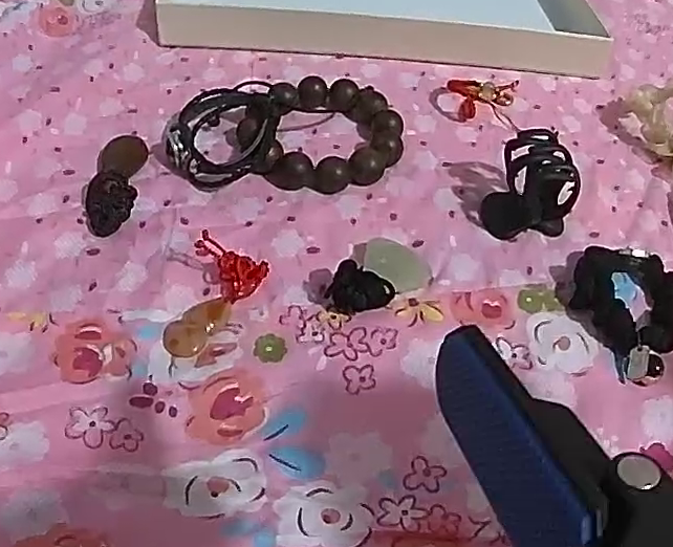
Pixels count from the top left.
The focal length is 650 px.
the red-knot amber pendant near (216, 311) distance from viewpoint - 27.3 centimeters
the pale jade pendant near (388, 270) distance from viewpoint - 29.5 centimeters
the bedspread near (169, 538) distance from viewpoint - 20.7 centimeters
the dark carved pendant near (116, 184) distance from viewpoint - 30.0 centimeters
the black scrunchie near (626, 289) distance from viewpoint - 30.9 centimeters
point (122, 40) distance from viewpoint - 40.4 centimeters
